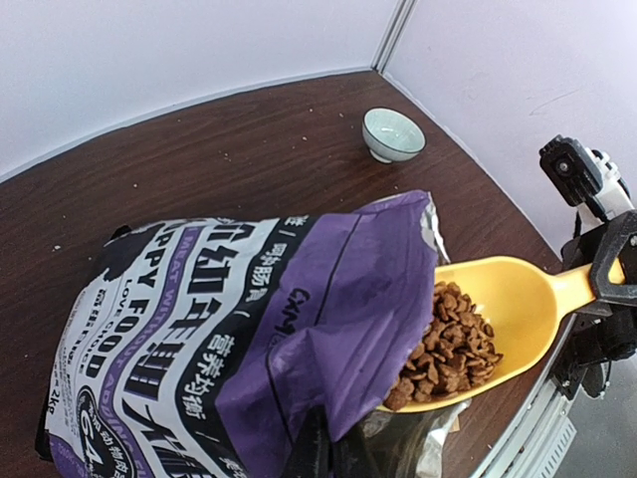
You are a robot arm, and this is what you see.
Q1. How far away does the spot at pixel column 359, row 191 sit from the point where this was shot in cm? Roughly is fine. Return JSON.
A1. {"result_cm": 51}

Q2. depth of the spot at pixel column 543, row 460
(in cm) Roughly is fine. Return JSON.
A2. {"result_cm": 35}

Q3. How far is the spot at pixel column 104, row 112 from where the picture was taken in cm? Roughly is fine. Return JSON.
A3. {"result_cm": 43}

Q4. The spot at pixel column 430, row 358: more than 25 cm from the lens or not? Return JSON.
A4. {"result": false}

